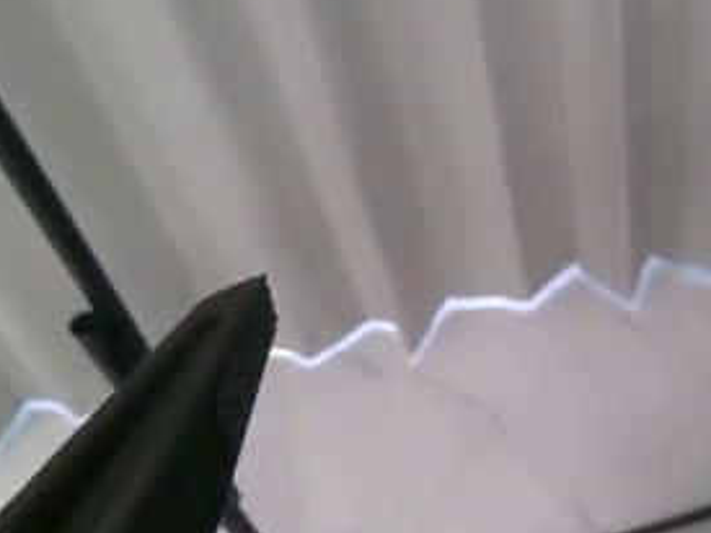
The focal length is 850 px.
I want to know how far the surface at (350,221) is from the camera. Answer in meters.

1.43 m.

In three-dimensional space, how far apart are the surface at (350,221) and the surface at (531,363)? Answer in meters.

0.40 m.

Say the depth of the surface at (650,141). Answer in meters.

1.35 m.

For this image, determine the depth of the surface at (567,410). Answer in meters.

1.38 m.

What's the range from the camera to the surface at (402,304)? Answer in meters.

1.53 m.

Compare the depth of the surface at (531,363) and the surface at (231,27). Which is farther?

The surface at (531,363).

